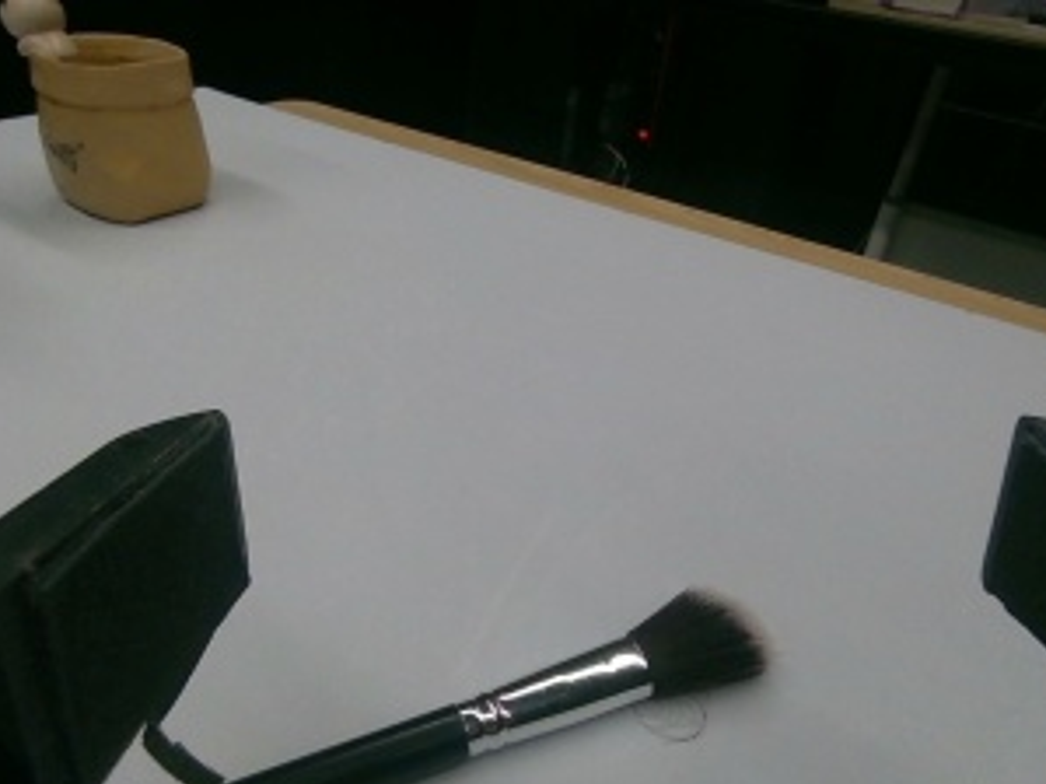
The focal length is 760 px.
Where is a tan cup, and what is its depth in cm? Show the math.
Location: (117, 110)
Endpoints: (42, 142), (193, 111)
Size in the image = √((193 - 42)² + (142 - 111)²) = 154 px
Real size ≈ 7.5 cm
Distance = focal length · real size / size in the image = 760 · 7.5 / 154 = 37.0 cm
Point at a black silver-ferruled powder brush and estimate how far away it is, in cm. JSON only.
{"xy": [694, 649], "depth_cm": 18.1}
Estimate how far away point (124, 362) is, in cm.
28.9
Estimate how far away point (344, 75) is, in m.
1.221
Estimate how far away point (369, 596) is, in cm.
20.5
